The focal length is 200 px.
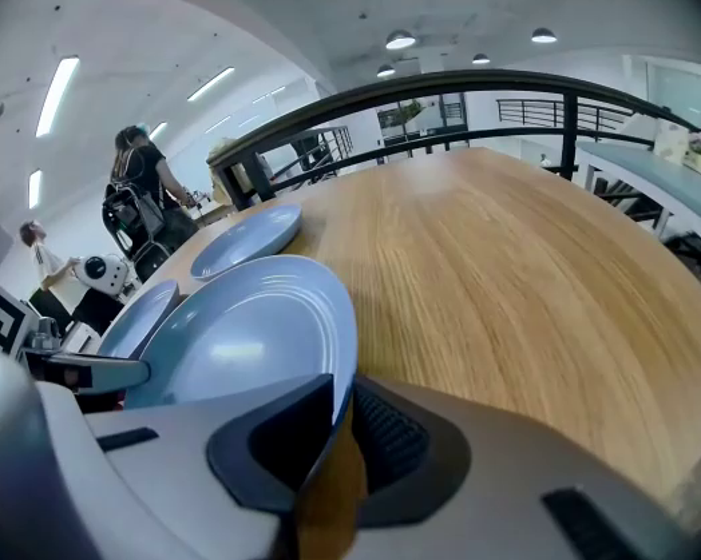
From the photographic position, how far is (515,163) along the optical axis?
349mm

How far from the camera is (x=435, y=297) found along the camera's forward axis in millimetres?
167

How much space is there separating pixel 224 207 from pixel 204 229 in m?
0.455

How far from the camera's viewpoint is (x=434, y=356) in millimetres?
130

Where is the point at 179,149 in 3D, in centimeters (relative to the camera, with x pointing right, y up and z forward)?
(-445.3, 345.6, 371.1)

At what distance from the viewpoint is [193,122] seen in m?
3.369

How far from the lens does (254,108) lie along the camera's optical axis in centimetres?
353.7

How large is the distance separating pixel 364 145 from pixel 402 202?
6.427 metres

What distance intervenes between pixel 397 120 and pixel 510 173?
6.628 metres

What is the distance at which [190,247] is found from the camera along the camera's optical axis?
1.946 feet

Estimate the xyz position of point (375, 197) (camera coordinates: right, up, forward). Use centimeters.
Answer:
(5.0, 16.4, 38.0)

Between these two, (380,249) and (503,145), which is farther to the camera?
(503,145)

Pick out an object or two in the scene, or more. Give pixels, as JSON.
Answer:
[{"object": "dark railing", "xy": [470, 82]}]

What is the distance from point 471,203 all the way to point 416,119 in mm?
6816

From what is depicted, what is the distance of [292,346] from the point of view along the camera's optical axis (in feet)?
0.513

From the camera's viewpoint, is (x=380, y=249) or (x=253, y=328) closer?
(x=253, y=328)

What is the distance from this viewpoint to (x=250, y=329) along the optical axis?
0.595 feet

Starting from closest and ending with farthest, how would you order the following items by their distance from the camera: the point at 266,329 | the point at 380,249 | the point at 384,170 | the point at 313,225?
the point at 266,329, the point at 380,249, the point at 313,225, the point at 384,170
